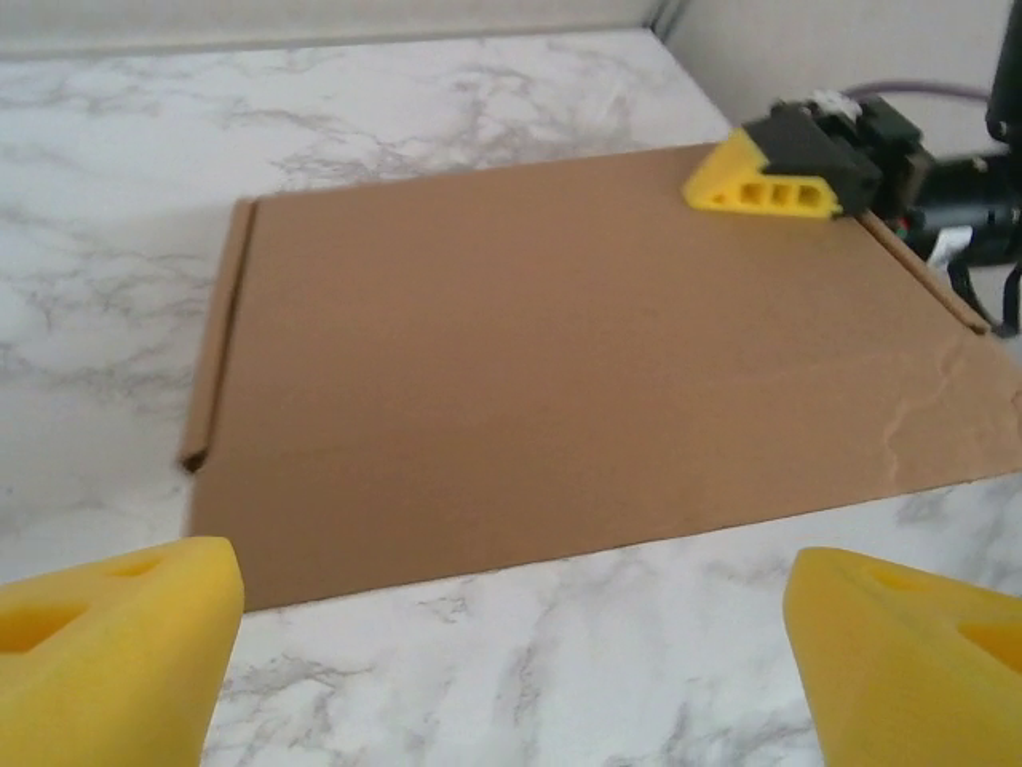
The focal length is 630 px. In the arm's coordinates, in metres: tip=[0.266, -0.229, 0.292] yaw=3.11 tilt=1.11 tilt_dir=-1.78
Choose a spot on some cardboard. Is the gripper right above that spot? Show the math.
Cardboard: pixel (530, 363)
Where the gripper would land: (333, 707)
Offset right in the image ≈ 0.034 m
Offset up in the image ≈ 0.098 m
Image right, in the arm's axes = (cos(yaw), sin(yaw)) = (cos(3.11), sin(3.11)) = (-1.000, 0.032)
Image up, in the arm's axes = (-sin(yaw), cos(yaw)) = (-0.032, -1.000)
Move = offset right × image right + offset up × image up = 0.034 × (-1.000, 0.032) + 0.098 × (-0.032, -1.000) = (-0.037, -0.097) m
Target = tip + move = (0.266, -0.229) + (-0.037, -0.097) = (0.229, -0.326) m
Distance to move = √((-0.037)² + (-0.097)²) = 0.104 m
Lined up (within 0.02 m)? 0.104 ≥ 0.02, so no
